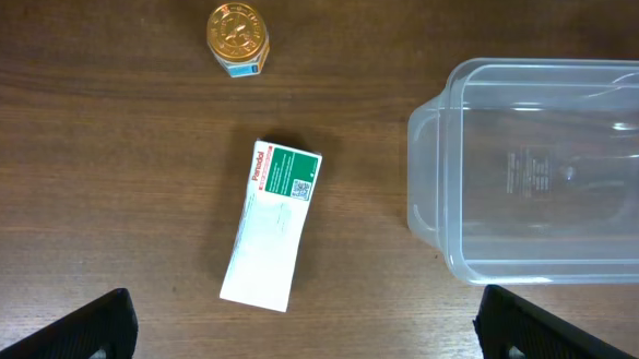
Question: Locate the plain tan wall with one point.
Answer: Not in this picture.

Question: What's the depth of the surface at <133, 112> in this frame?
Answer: Approx. 28 cm.

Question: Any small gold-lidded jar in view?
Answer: Yes.

